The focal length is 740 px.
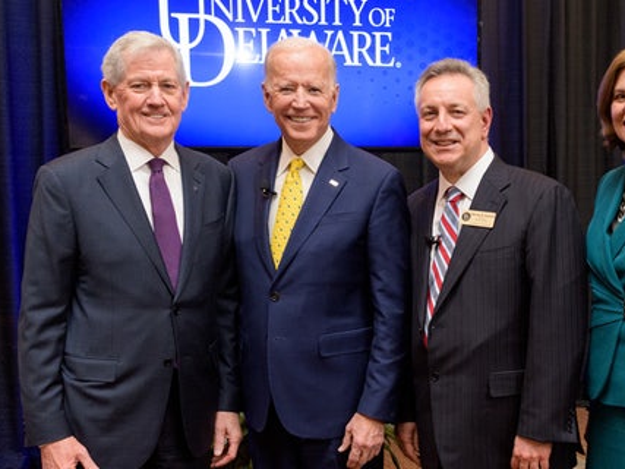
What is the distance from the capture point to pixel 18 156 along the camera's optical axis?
3.65m

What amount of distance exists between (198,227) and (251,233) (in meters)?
0.14

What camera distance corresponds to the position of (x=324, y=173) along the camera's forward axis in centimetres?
192

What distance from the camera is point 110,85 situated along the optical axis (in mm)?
1857

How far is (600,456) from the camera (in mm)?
1828

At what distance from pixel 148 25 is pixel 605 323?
262 centimetres

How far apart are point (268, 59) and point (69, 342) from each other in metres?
0.87

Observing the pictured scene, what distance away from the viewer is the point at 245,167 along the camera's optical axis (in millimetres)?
2047

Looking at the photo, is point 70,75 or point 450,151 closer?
point 450,151

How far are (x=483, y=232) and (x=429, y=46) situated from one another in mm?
2272

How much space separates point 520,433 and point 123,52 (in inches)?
52.0

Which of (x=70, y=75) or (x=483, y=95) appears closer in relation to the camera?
(x=483, y=95)

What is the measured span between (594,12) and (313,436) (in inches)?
132

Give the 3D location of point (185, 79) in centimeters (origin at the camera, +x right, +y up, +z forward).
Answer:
(-32, 40, 192)

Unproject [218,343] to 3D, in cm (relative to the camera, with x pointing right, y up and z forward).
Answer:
(-25, -29, 199)

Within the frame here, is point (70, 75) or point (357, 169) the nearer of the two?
point (357, 169)

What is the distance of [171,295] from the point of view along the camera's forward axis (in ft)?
5.94

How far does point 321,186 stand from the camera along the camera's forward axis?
190 cm

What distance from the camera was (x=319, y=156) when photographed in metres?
1.96

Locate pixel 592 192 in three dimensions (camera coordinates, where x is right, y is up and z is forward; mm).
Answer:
(1641, 245, 4235)

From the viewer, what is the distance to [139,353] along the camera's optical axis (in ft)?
5.91
